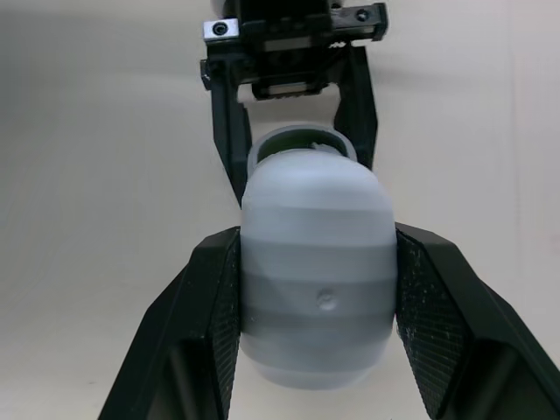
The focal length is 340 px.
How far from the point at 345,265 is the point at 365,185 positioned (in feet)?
0.066

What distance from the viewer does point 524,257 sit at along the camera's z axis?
0.653 ft

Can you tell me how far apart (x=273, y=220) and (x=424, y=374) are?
0.153 ft

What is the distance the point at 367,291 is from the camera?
0.081 meters

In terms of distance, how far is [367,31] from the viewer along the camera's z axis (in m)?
0.139

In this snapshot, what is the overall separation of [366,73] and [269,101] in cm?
6.1

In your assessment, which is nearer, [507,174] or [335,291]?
[335,291]

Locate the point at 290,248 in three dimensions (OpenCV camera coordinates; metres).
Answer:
(0.002, 0.009, 0.080)

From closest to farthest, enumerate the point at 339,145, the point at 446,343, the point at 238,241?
1. the point at 446,343
2. the point at 238,241
3. the point at 339,145

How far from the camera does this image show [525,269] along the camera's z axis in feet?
0.649

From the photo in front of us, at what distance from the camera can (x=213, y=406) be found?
0.065 m

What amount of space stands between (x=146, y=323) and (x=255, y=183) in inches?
1.68

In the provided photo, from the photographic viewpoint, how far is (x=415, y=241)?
0.078m

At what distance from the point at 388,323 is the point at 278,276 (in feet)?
0.101

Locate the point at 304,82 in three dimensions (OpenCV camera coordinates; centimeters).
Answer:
(1.1, -6.2, 16.6)

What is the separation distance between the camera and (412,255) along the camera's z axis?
0.254 ft

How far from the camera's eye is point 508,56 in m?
0.224

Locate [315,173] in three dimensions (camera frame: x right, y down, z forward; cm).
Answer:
(0.8, -0.9, 8.3)

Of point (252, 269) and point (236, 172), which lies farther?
point (236, 172)

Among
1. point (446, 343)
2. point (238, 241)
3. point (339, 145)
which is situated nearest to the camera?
point (446, 343)

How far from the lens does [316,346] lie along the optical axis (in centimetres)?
8.1

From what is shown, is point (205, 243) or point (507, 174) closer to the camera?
point (205, 243)
